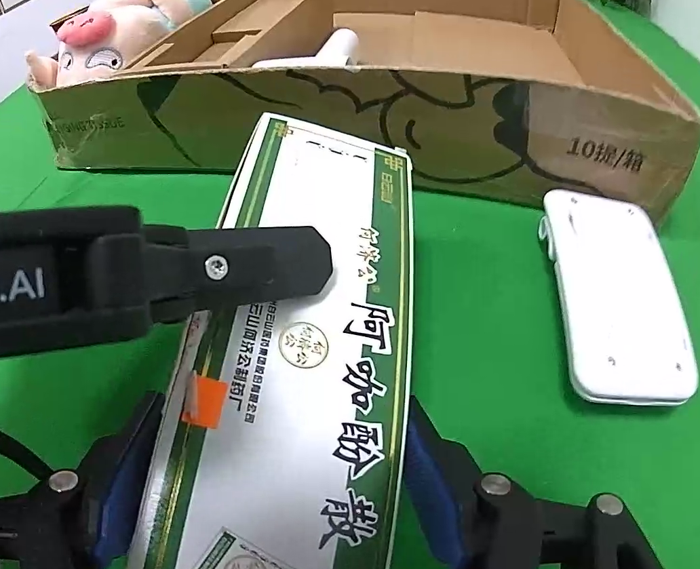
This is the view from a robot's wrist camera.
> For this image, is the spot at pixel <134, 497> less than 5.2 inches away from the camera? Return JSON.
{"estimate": true}
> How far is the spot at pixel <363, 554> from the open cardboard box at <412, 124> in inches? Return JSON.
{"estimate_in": 6.7}
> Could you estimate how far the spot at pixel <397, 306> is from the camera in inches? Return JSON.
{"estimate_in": 5.0}
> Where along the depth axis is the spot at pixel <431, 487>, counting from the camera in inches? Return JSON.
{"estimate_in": 3.4}
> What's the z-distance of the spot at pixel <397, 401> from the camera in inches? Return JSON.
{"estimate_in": 4.4}
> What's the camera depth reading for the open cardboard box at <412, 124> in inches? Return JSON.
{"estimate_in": 7.2}
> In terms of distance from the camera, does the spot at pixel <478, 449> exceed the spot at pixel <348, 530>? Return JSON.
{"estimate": true}
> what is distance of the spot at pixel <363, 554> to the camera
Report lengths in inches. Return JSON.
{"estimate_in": 3.4}
